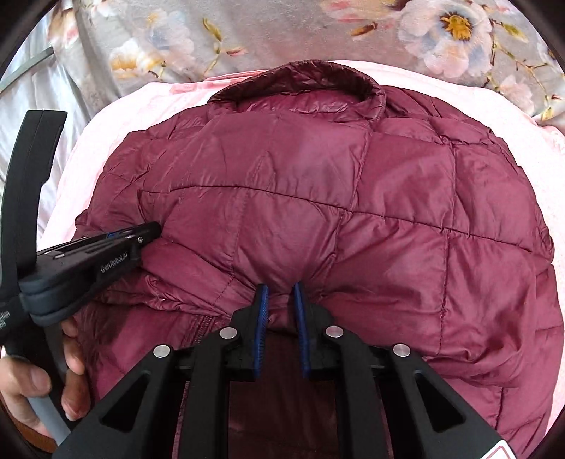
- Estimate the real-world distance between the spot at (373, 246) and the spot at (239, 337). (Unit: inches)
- 3.2 inches
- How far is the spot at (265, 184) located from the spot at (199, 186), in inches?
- 2.1 inches
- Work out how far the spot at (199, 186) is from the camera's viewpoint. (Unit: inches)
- 5.9 inches
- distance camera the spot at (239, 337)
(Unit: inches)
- 2.8 inches
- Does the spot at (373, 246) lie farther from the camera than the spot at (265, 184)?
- Nope
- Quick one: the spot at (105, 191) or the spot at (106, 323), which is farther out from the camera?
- The spot at (105, 191)
